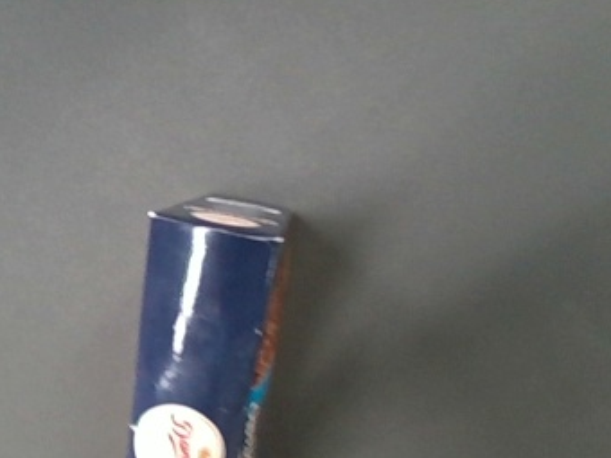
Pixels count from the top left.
**Question:** How far is the box from me, looking through this camera? Don't guess: give "can't see it" if it isn't shown.
**Answer:** 21.6 cm.

**Question:** So how far away from us is pixel (x=514, y=196) in this picture?
**Answer:** 33.2 cm.

